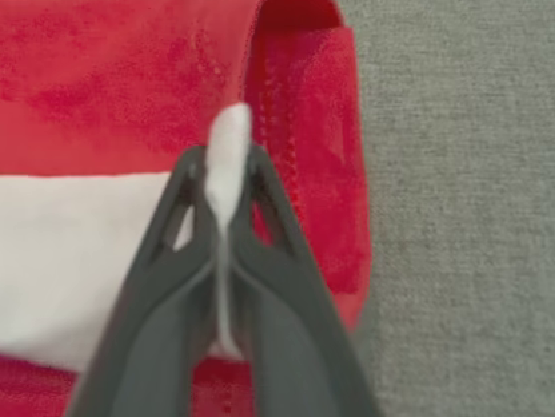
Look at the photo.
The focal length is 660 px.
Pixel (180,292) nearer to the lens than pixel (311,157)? Yep.
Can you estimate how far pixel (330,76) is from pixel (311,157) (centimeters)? 1.8 cm.
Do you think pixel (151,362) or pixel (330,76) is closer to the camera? Pixel (151,362).
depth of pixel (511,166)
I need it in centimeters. 15.3 cm.
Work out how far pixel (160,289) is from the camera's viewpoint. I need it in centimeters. 7.6 cm.
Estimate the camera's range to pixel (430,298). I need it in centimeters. 13.7 cm.
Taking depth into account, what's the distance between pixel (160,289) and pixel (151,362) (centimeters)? 1.0 cm.
